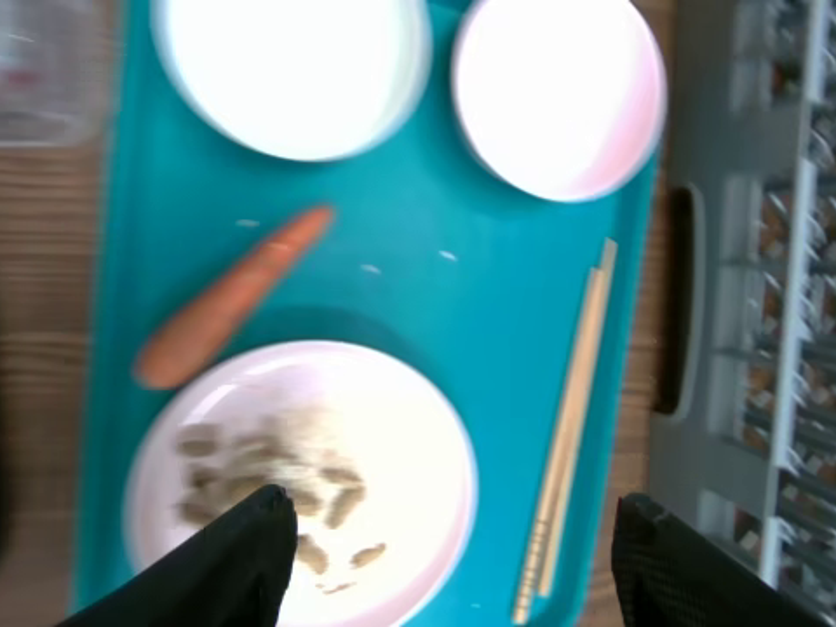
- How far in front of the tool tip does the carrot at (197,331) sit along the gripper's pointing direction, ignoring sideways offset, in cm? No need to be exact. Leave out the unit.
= 18
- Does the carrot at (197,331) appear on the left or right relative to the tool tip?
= left
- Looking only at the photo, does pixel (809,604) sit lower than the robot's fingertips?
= yes
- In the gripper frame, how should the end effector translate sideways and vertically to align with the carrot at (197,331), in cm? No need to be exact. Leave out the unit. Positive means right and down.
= (-13, 6)
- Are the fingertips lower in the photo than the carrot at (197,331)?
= yes
